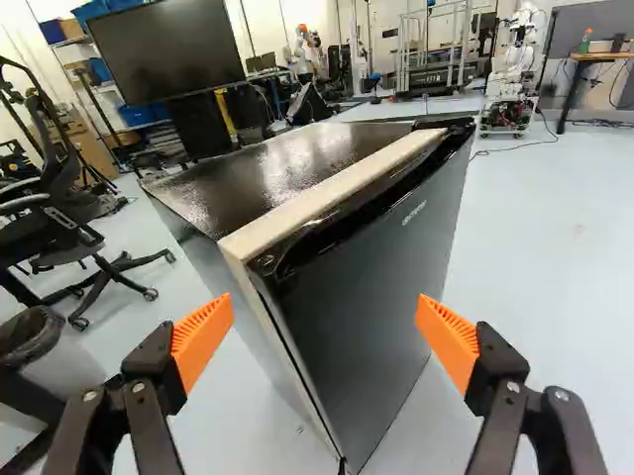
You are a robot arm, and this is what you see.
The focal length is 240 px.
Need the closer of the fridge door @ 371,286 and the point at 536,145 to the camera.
The fridge door @ 371,286.
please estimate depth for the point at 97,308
About 1.34 m.
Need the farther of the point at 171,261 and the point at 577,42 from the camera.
The point at 577,42.
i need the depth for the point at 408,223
About 0.33 m.
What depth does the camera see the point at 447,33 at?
About 5.60 m.
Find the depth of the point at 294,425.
About 0.74 m.
